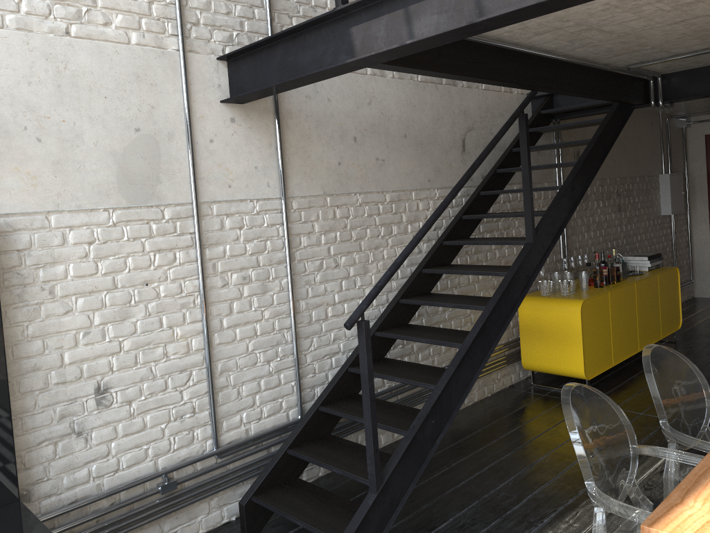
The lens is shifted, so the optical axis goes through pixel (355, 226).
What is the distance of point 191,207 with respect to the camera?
3192 mm

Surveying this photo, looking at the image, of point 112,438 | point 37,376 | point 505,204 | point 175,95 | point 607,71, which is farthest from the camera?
point 505,204

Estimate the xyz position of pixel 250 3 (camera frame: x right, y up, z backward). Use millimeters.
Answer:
(-591, 1265, -3476)

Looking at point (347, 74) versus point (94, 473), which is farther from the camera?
point (347, 74)

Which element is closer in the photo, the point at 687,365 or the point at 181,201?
the point at 687,365

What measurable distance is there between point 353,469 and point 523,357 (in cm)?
258

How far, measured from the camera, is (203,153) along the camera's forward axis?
10.6 ft

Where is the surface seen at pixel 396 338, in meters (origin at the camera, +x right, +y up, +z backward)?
(0.25, -0.67, -3.67)

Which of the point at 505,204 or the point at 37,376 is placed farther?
the point at 505,204

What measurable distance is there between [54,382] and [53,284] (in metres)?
0.43

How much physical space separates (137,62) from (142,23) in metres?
0.20

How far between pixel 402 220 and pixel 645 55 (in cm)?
192

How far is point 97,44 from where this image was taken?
113 inches

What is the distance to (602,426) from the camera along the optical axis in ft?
7.21

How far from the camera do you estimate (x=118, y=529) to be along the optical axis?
9.50 feet

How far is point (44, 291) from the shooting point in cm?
269

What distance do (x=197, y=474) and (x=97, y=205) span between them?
1450 mm

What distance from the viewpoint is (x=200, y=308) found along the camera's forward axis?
3.22 meters

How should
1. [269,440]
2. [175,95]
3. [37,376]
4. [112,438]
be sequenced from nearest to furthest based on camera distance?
[37,376]
[112,438]
[175,95]
[269,440]

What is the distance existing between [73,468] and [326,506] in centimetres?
118

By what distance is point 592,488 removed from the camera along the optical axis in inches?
78.8

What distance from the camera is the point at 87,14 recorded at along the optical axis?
9.34 ft

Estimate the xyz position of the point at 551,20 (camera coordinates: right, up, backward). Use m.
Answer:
(0.96, 1.00, -2.99)
